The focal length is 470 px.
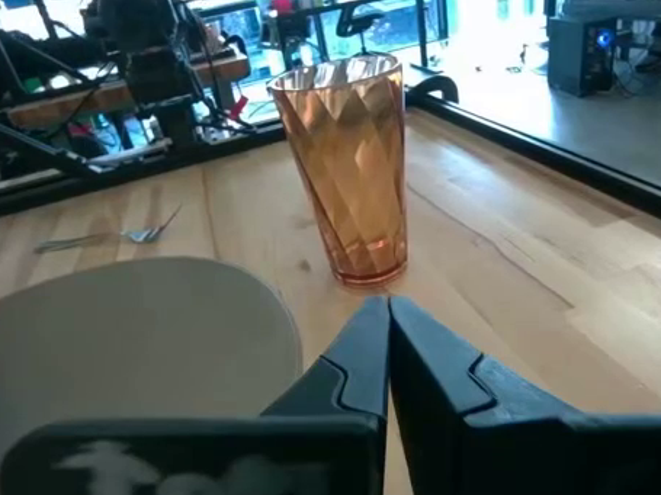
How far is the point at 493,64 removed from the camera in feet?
14.16

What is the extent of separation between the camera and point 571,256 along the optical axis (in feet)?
1.15

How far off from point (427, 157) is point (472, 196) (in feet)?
0.41

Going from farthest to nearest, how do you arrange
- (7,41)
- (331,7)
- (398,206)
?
1. (331,7)
2. (7,41)
3. (398,206)

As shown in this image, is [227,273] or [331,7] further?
[331,7]

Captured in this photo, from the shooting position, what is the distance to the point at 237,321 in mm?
362

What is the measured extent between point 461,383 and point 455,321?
0.852 feet

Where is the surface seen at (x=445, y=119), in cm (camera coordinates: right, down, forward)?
(16.8, -18.7, 68.5)

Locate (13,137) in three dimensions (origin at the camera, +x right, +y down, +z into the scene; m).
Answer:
(-0.414, -0.145, 0.631)

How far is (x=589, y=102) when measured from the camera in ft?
10.12

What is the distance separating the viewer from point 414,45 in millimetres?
4711

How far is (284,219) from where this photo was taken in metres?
0.50

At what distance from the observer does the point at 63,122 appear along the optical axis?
158.0cm

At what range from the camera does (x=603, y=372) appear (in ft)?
0.84

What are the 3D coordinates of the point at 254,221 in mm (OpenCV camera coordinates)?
(-80, -28, 507)

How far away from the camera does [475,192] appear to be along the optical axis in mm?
471

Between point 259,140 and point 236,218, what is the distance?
0.811ft

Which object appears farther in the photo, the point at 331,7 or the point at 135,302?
the point at 331,7

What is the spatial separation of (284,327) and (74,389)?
14.8 centimetres

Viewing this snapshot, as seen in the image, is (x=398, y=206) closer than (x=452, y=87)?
Yes

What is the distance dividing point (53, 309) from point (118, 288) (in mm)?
56

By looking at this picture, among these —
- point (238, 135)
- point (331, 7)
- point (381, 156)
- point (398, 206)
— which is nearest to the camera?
point (381, 156)

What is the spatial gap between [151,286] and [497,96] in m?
3.67
